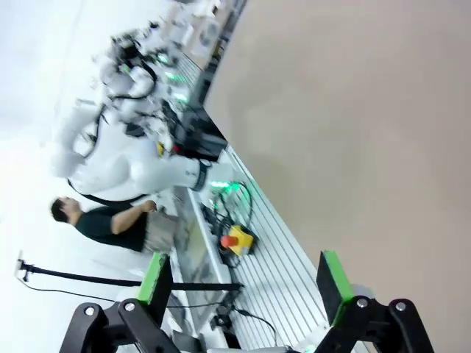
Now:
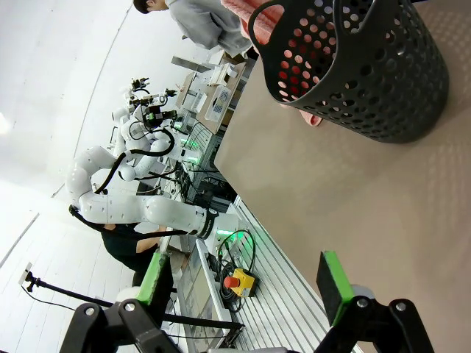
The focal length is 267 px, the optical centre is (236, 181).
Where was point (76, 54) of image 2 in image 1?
out of view
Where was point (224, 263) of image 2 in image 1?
[219, 218]
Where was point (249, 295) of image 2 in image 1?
[248, 253]
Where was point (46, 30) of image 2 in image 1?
out of view
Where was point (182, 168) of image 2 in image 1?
[169, 107]
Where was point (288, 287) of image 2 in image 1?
[289, 251]
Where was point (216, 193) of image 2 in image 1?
[207, 130]
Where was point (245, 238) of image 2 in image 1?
[241, 191]
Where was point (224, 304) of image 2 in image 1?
[222, 258]
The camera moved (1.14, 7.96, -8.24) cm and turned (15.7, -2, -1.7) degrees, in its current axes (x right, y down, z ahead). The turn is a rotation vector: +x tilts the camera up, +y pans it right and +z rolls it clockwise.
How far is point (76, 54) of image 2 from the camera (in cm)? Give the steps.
Same point in image 1: out of view, so can't triangulate
Estimated depth ≈ 328.5 cm
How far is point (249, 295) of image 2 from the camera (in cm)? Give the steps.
Same point in image 1: (248, 253)
Lens distortion: too large to triangulate
Estimated depth ≈ 85.5 cm
